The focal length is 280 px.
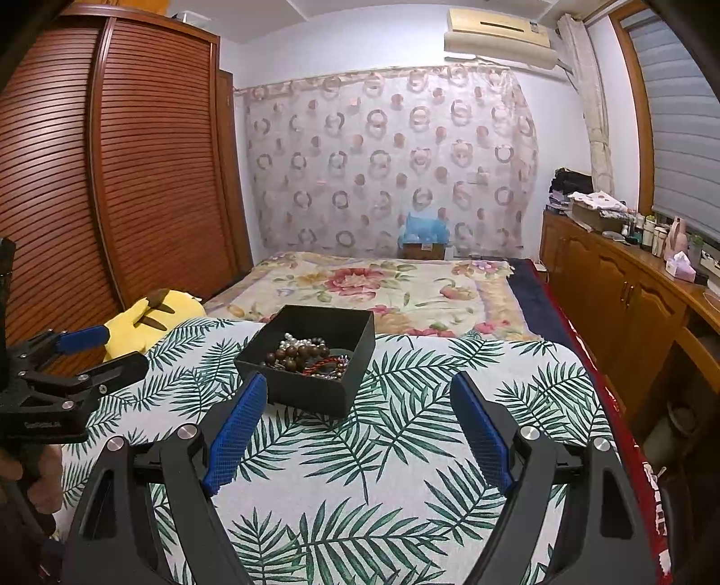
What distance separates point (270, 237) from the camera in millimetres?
2319

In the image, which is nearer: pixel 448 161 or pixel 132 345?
pixel 132 345

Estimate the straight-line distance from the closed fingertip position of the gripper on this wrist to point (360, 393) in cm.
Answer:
18.1

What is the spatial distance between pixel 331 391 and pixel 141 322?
679mm

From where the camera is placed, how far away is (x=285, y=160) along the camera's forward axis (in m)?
1.97

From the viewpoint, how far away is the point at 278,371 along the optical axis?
0.849 ft

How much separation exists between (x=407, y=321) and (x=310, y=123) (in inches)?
69.92

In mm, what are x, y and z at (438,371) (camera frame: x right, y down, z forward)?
(96, 81, 316)

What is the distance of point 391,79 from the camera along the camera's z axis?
154.0 cm

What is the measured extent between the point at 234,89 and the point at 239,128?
43.6 centimetres

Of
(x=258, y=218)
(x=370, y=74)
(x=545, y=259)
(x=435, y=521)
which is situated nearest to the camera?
(x=435, y=521)

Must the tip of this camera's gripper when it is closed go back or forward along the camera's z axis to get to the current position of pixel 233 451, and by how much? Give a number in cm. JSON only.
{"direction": "back", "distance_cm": 5.5}

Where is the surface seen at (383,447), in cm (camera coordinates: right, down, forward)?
(2.3, 13.3, 23.3)

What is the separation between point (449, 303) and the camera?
1.03 m

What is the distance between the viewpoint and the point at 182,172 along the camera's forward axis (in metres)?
0.92

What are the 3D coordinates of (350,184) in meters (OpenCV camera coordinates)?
(-0.063, -0.913, 1.986)

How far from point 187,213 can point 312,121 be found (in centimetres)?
134.0

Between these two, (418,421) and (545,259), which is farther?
(545,259)

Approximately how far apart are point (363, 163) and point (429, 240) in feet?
2.49

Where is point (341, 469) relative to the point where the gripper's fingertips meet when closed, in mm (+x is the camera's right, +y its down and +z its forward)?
(-16, 111, 86)

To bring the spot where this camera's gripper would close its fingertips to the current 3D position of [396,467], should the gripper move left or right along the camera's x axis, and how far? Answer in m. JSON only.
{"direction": "right", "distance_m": 0.032}

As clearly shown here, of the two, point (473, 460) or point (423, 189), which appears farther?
point (423, 189)

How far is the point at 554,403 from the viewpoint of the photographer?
23.8cm

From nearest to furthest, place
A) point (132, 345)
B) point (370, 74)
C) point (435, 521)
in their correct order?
point (435, 521) < point (132, 345) < point (370, 74)

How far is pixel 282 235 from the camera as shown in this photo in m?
2.29

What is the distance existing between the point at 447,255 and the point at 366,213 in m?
0.71

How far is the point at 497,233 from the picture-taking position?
6.190ft
